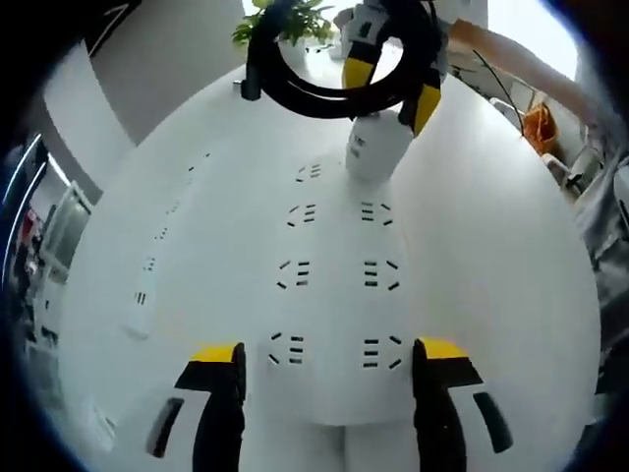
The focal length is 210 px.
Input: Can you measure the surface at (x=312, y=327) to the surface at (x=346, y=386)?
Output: 1.5 inches
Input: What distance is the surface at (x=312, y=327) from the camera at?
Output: 4.2 inches
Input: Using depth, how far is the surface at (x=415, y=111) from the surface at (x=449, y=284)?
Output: 4.7 inches
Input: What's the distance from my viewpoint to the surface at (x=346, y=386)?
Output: 3.5 inches
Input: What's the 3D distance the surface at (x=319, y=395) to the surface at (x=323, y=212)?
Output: 4.5 inches
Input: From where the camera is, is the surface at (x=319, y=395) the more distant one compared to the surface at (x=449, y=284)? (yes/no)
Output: no
